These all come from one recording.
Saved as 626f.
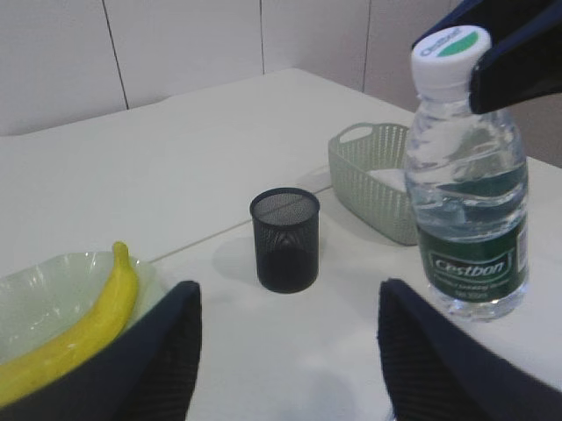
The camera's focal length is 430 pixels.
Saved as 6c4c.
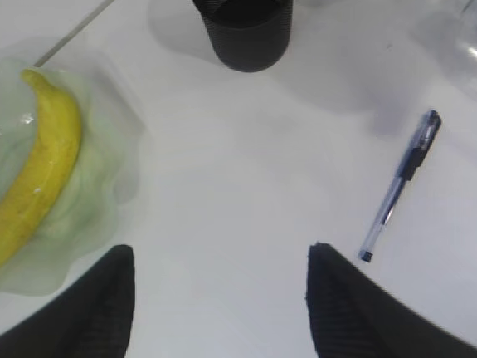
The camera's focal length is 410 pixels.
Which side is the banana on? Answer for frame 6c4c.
left
